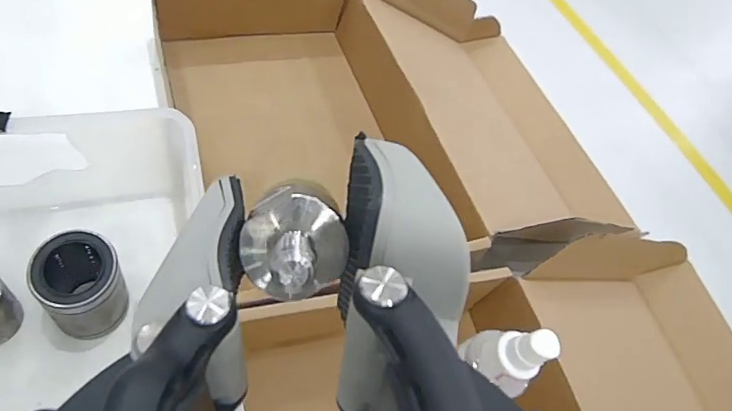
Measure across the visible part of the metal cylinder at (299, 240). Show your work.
True span ≈ 2.5 cm
Edge pixels: (242, 265), (342, 222)
Span in pixels = √((342 − 242)² + (265 − 222)²) = 109 px
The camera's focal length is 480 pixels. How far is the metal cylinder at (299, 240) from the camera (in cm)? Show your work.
Depth = focal length × true span / span in pixels = 480 × 2.5 / 109 = 11.0 cm
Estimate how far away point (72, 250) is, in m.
0.31
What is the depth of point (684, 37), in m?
2.19
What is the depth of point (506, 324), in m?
0.36
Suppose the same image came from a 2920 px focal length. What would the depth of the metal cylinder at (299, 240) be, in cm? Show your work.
Depth = focal length × true span / span in pixels = 2920 × 2.5 / 109 = 67.0 cm
